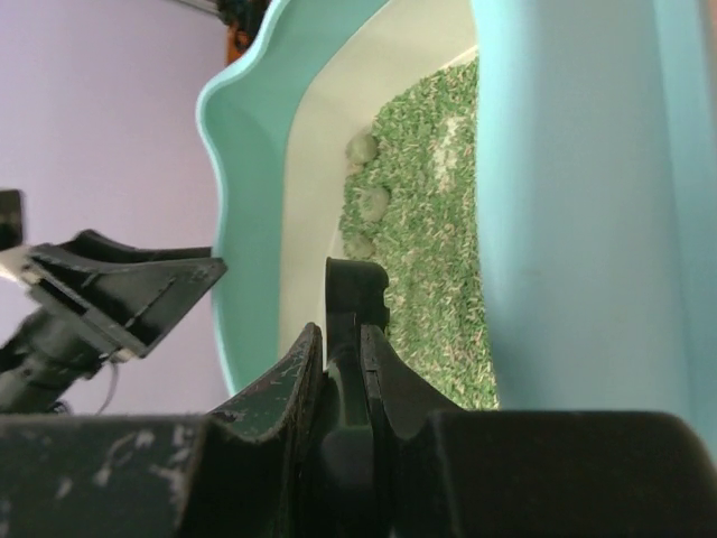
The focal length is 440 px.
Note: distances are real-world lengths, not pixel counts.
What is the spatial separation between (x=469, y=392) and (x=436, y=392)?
0.225 meters

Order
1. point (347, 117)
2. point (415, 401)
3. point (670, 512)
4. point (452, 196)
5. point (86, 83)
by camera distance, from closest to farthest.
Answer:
point (670, 512) < point (415, 401) < point (452, 196) < point (347, 117) < point (86, 83)

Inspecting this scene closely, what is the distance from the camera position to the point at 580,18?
131mm

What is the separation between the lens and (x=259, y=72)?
31.8 centimetres

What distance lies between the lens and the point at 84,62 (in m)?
0.652

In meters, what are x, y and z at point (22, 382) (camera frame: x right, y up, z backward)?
(-0.241, -0.079, -0.311)

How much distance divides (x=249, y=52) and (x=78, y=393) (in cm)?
59.3

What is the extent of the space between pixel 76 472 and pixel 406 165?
381 millimetres

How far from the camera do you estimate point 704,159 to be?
0.138 meters

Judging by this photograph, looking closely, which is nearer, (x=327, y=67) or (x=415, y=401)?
(x=415, y=401)

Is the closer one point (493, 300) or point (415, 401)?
point (415, 401)

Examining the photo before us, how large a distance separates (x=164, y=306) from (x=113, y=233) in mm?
450

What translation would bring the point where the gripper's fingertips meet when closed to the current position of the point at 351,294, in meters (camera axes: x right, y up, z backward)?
(0.001, 0.011, -0.035)

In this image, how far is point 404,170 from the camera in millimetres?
390

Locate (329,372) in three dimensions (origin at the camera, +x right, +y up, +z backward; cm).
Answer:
(-0.8, -2.8, -12.3)

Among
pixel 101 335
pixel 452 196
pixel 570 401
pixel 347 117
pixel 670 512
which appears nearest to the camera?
pixel 670 512

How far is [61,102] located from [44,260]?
1.586 feet

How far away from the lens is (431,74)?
353mm

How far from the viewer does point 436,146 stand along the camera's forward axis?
0.365 m

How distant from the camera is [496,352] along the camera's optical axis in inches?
4.97

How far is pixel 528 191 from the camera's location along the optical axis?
0.396ft

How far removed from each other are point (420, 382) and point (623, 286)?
0.248 ft

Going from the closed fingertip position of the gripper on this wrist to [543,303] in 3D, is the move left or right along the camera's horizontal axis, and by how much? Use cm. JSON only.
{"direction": "right", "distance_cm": 5.4}

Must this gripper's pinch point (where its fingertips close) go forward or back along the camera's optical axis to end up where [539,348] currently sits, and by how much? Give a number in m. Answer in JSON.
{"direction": "back", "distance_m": 0.029}

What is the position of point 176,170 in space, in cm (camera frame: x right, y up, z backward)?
(-30.3, 17.0, -72.8)

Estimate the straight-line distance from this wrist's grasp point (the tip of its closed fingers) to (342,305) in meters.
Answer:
0.032

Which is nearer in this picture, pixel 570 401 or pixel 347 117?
pixel 570 401
